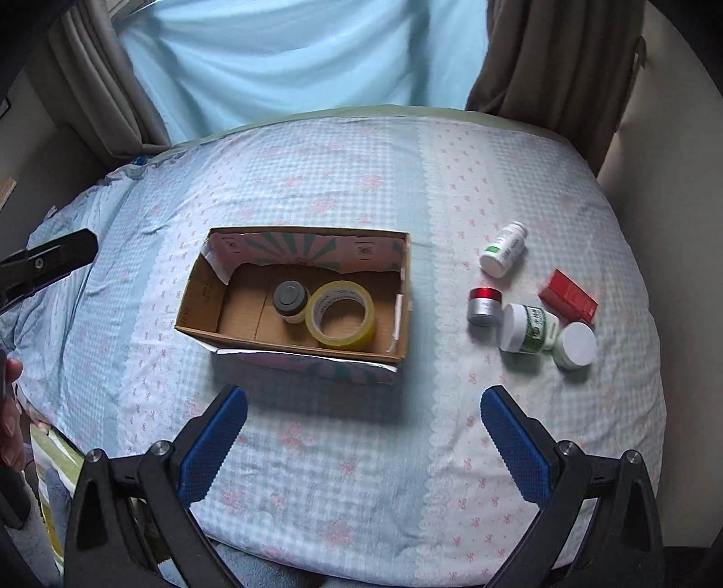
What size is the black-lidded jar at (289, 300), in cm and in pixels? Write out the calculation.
Real size ≈ 5.9 cm
Opposite edges: (286, 321), (293, 280)
Size in pixels = √((293 − 286)² + (321 − 280)²) = 42 px
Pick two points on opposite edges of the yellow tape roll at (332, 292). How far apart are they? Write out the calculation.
Real size ≈ 9.3 cm
Opposite edges: (306, 315), (374, 315)
Size in pixels = 374 − 306 = 68 px
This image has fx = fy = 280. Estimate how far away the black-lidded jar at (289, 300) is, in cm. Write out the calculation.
Depth = focal length × real size ÷ size in pixels = 280 × 5.9 ÷ 42 = 39.3 cm
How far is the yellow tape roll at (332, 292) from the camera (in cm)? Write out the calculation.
Depth = focal length × real size ÷ size in pixels = 280 × 9.3 ÷ 68 = 38.3 cm
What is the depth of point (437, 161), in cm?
51.0
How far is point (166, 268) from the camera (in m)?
0.485
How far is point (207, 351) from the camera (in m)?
0.405
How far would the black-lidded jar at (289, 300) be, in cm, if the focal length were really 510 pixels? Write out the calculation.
Depth = focal length × real size ÷ size in pixels = 510 × 5.9 ÷ 42 = 71.6 cm
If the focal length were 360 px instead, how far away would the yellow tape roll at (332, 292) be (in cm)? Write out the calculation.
Depth = focal length × real size ÷ size in pixels = 360 × 9.3 ÷ 68 = 49.2 cm
